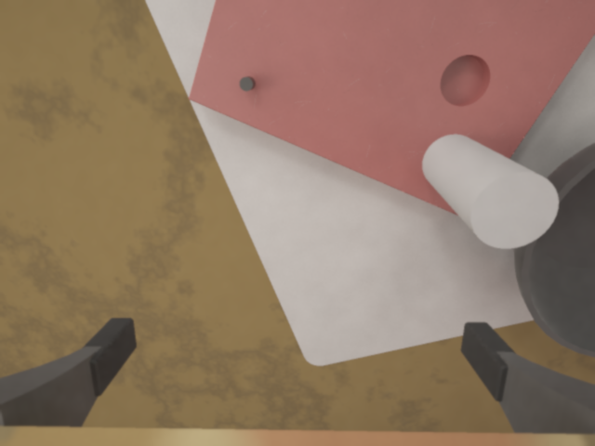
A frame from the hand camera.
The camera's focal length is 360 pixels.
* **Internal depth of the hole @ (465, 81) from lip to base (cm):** 0.7
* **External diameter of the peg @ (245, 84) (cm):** 0.6
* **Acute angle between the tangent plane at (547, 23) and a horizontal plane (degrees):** 0
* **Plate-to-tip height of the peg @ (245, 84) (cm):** 0.7
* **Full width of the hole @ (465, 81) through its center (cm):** 2.1
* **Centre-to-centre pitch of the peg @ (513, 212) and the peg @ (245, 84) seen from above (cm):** 10.2
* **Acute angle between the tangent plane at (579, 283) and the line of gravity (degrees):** 47
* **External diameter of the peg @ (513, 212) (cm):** 2.6
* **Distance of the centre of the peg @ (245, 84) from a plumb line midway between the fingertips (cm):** 8.0
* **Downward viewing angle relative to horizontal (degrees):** 66
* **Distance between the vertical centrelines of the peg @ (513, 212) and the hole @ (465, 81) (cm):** 3.6
